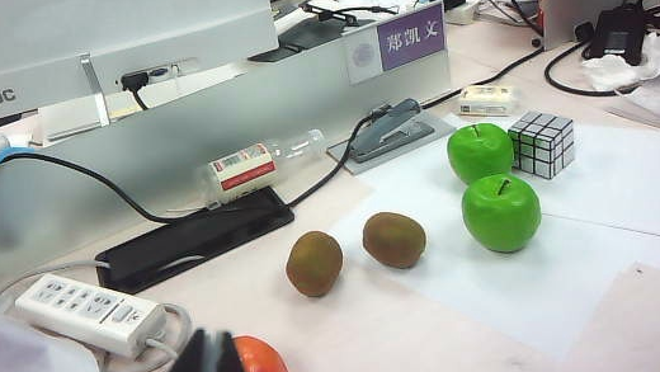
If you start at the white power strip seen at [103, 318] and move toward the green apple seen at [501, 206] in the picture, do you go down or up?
up
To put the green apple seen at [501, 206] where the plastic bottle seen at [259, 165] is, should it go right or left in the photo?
left
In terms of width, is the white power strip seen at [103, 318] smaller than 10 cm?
yes
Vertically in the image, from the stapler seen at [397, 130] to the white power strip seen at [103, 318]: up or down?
down
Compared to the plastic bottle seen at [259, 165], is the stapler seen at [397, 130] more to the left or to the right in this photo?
right
